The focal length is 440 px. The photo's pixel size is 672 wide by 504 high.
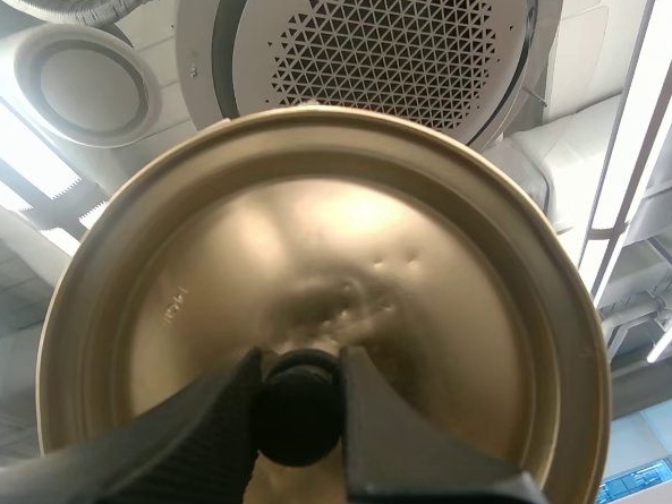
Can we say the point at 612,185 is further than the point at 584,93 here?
No

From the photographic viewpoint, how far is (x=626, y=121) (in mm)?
1218

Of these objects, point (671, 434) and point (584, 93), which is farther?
point (671, 434)

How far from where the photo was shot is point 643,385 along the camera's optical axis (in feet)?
11.307

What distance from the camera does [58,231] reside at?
128.9 centimetres

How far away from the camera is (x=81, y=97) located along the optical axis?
43.36 inches

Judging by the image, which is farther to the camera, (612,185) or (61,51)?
(612,185)

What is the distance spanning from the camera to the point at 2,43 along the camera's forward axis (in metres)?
1.028

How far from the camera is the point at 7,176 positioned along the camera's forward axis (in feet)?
3.703

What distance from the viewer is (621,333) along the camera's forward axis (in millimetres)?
3003

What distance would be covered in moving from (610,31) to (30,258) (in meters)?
2.492

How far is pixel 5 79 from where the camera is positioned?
105.1cm

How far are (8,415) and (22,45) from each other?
189.4 centimetres

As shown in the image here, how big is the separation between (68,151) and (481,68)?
1.110 m

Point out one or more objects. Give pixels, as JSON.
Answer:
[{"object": "lid", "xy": [316, 246]}]

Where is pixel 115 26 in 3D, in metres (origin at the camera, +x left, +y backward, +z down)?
(0.520, -1.047, -0.531)

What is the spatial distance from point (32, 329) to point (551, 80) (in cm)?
263.0

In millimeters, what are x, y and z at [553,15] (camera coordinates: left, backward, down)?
(-447, -890, -487)
